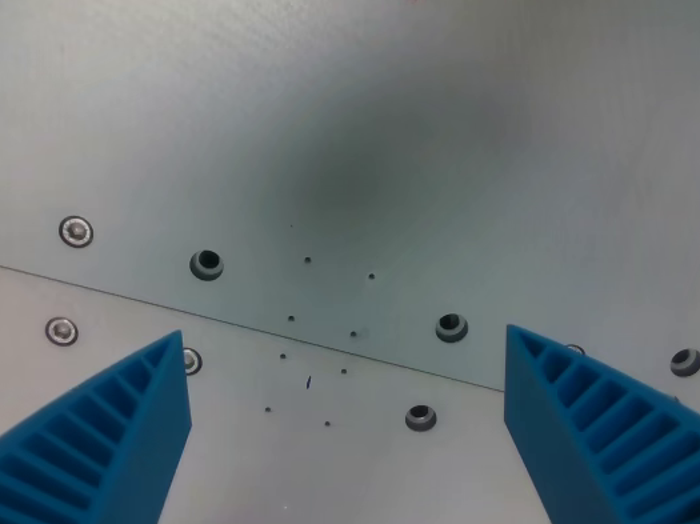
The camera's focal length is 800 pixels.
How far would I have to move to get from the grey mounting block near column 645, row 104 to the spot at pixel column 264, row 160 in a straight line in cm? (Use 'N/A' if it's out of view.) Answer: N/A
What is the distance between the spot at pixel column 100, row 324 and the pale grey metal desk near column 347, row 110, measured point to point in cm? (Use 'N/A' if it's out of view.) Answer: Somewhere around 17.4 cm.
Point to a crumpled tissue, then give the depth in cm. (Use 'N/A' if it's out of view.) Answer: N/A
